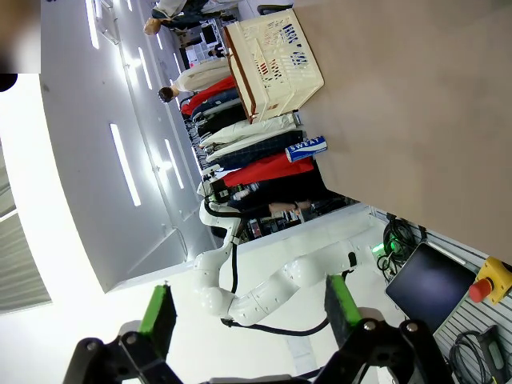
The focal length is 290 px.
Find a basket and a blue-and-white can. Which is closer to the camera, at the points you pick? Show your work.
Basket: pixel (273, 64), depth ≈ 70.3 cm
Blue-and-white can: pixel (315, 146), depth ≈ 91.4 cm
Depths: 70.3 < 91.4
Closer to the camera: basket
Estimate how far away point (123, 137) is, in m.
3.611
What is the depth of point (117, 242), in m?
2.638
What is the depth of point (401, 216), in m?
0.560
